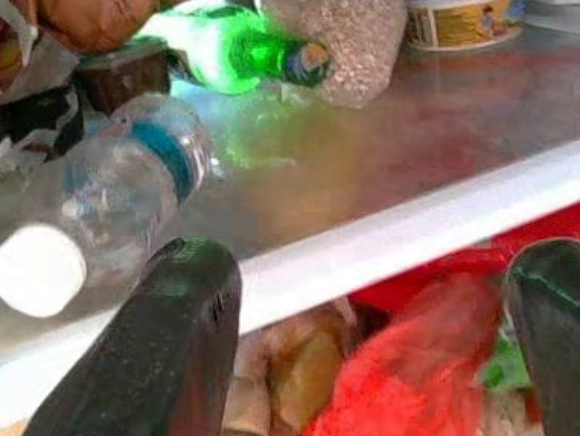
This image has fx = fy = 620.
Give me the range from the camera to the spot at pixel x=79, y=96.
About 43.2 cm from the camera.
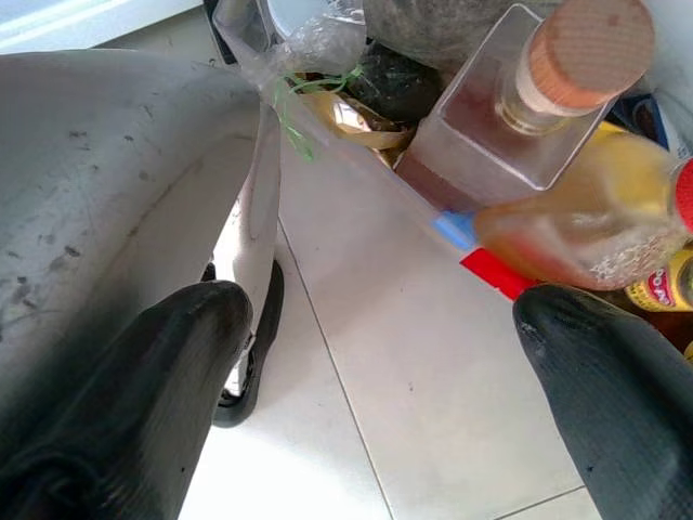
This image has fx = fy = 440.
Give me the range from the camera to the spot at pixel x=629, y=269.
About 22.6 cm from the camera.
